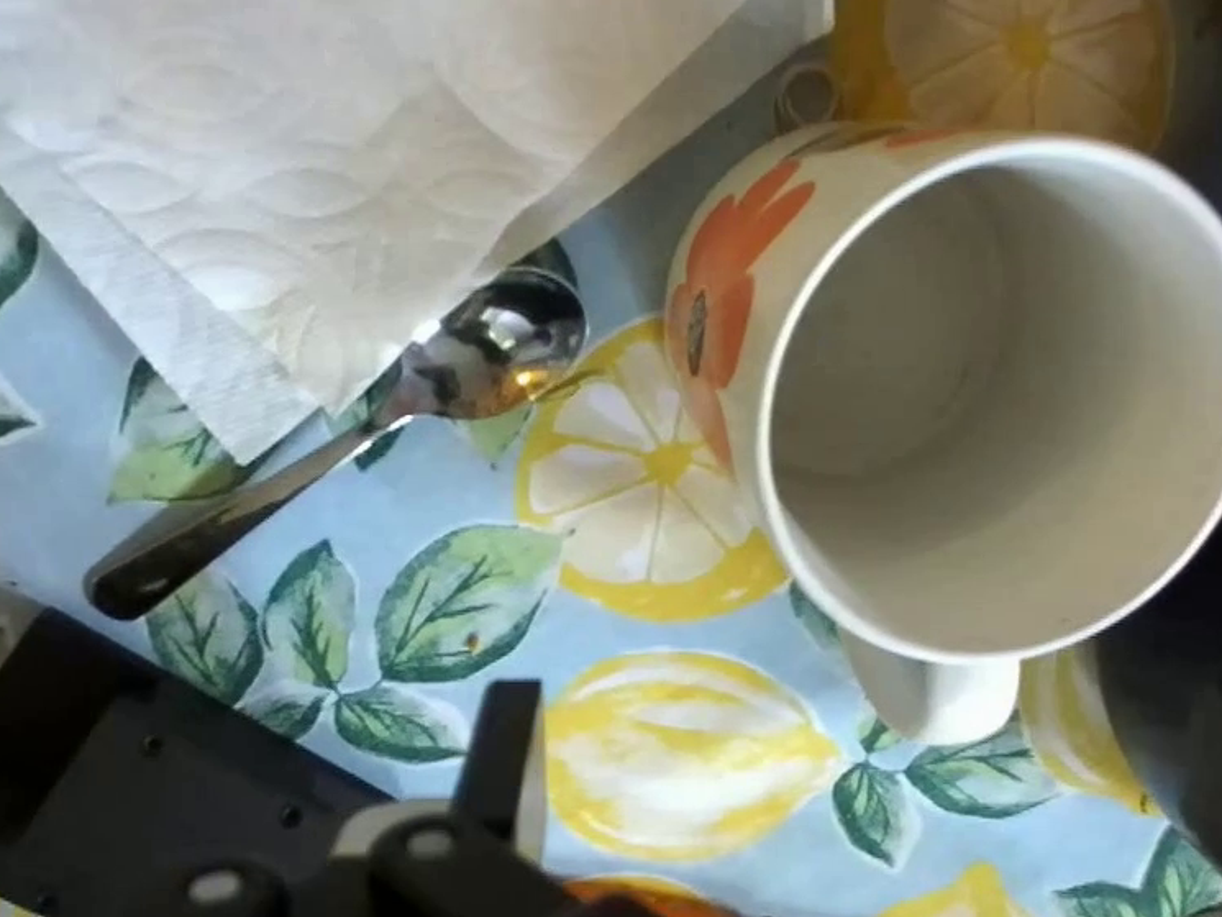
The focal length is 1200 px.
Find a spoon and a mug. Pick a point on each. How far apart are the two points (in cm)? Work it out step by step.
Spoon: at (494, 351), depth ≈ 24.5 cm
Mug: at (1001, 415), depth ≈ 25.7 cm
Offset across the image ≈ 10.7 cm
Depth offset = 25.7 - 24.5 = 1.2 cm
Total distance = √(offset across the image² + depth offset²) = √(10.7² + 1.2²) = 10.8 cm
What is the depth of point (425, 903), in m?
0.106
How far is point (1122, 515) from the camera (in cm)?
21.0
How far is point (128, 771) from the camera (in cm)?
24.5
